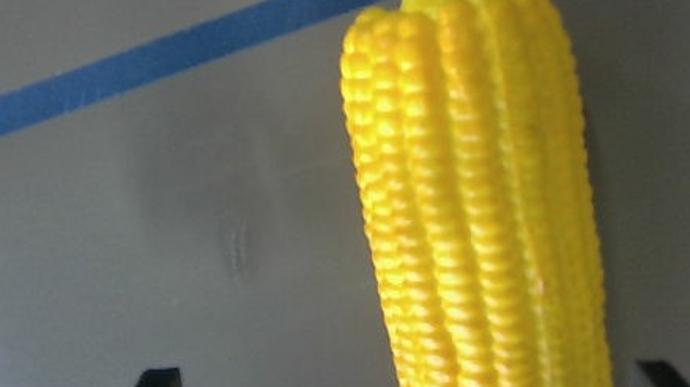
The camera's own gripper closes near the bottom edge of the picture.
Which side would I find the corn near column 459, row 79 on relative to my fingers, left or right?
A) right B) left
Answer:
A
